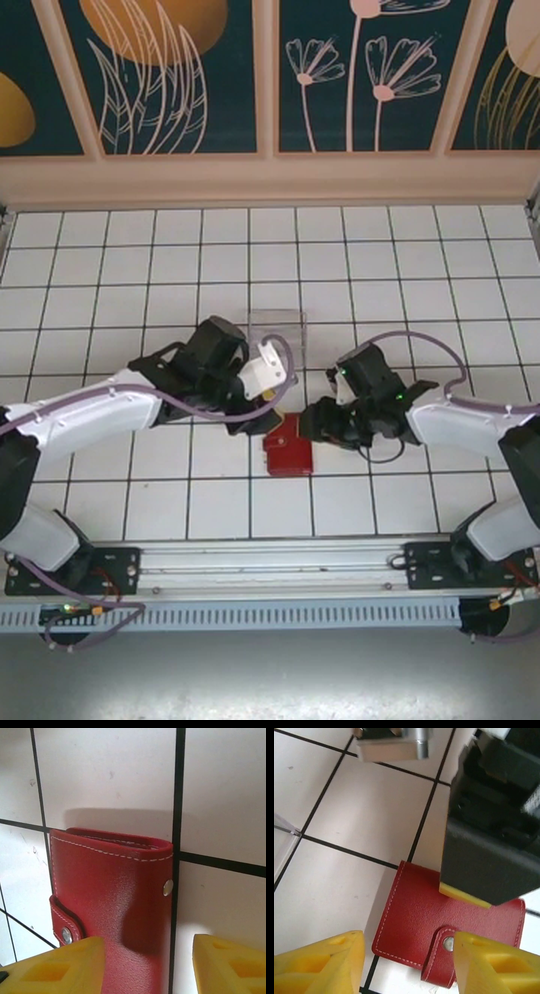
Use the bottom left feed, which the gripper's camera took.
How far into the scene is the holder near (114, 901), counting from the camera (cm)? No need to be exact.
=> about 9 centimeters
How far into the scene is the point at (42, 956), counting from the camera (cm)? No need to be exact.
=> about 7 centimeters
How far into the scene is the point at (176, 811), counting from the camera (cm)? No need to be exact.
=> about 9 centimeters
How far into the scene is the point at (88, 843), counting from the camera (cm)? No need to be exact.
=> about 10 centimeters
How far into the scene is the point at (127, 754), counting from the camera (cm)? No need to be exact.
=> about 10 centimeters
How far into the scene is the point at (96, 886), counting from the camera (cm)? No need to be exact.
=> about 10 centimeters
